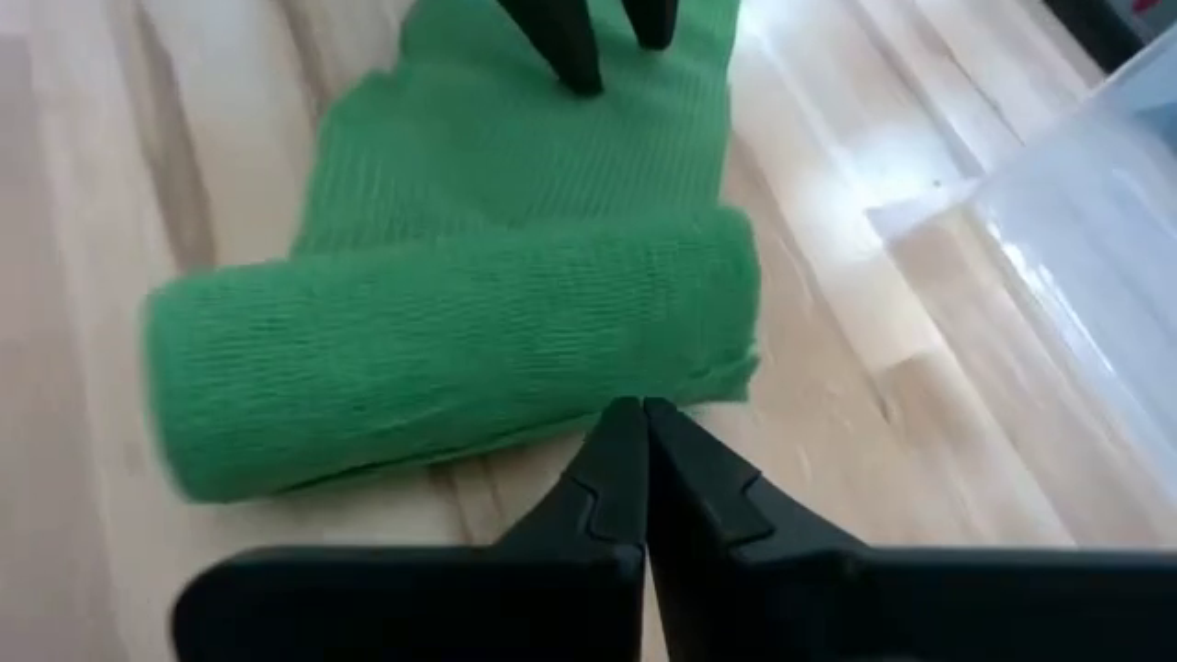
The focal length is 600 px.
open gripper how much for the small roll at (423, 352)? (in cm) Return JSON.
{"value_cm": 4.1}
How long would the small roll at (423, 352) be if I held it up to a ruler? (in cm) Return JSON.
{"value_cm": 11.5}
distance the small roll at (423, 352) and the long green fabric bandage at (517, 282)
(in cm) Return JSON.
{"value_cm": 2.2}
